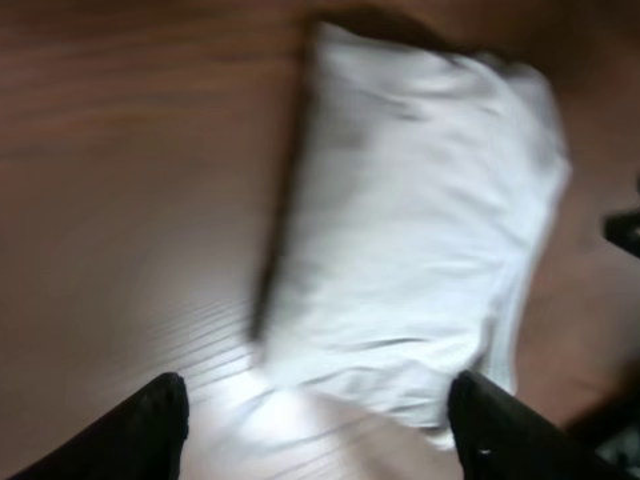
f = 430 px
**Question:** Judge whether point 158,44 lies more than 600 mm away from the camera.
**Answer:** no

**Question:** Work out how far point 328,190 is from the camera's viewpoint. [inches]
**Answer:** 9.8 in

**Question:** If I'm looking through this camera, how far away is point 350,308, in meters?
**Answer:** 0.261 m

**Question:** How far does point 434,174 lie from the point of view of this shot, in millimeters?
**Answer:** 247 mm

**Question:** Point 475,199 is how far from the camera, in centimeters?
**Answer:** 25.7 cm

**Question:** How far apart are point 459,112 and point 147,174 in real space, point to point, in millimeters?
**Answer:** 186 mm

